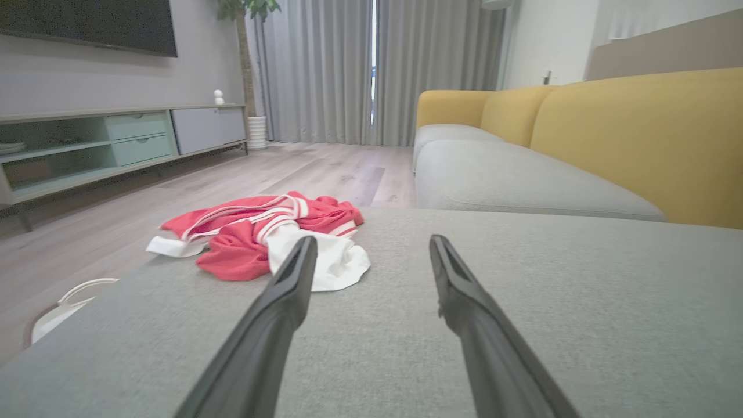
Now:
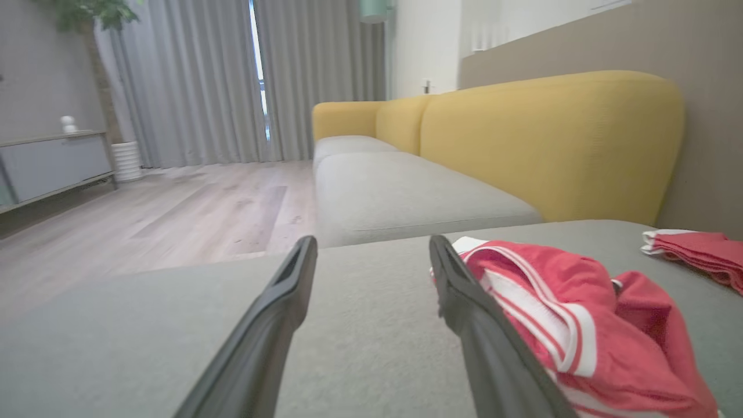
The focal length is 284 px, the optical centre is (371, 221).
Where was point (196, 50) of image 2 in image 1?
[321, 38]
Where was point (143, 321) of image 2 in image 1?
hidden
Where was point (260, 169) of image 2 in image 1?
[362, 151]
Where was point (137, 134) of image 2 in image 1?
[266, 111]
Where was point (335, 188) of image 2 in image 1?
[442, 167]
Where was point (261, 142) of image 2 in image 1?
[365, 126]
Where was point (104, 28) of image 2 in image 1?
[252, 16]
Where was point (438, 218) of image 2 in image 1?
[550, 204]
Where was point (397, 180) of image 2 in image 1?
[507, 166]
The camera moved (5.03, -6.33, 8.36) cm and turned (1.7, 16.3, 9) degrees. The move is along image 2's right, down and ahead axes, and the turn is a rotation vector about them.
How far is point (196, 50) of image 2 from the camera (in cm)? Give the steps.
In image 1: (321, 38)
Lens distortion: small
Without the rotation = (321, 38) rotated by (-1.7, -16.3, -9) degrees = (201, 48)
Disparity in x = 201 - 196 = 5 px, too small to triangulate
Depth by eye ≈ 304.5 cm
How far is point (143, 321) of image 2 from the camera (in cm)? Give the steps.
In image 1: hidden, so can't triangulate
Depth by eye ≈ 29.4 cm
